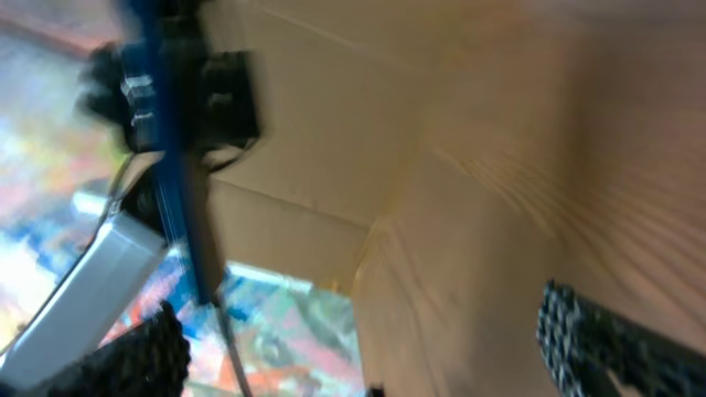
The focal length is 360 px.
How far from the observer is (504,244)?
1.392ft

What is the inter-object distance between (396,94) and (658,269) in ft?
2.061

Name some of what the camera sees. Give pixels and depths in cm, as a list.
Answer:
- phone (177, 143): 16.4 cm

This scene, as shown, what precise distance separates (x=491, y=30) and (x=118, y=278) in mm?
669

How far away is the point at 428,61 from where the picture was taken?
78.3 centimetres

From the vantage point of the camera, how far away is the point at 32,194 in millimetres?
864

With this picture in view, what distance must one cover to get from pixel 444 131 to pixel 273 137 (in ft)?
1.249

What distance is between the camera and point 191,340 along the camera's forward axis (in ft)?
3.321

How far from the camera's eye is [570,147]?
1.220ft

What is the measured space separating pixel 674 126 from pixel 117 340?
37.1 cm

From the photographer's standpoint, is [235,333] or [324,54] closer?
[324,54]

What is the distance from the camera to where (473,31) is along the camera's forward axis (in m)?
0.709

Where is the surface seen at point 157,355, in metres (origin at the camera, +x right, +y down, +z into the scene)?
(-0.046, 0.038, 0.085)

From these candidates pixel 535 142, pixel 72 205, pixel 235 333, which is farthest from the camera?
pixel 235 333

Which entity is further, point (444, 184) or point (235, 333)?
point (235, 333)

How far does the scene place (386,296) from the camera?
2.377 feet

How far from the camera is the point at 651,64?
1.021ft

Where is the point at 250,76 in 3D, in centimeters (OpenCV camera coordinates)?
(-7.1, -8.6, 25.5)
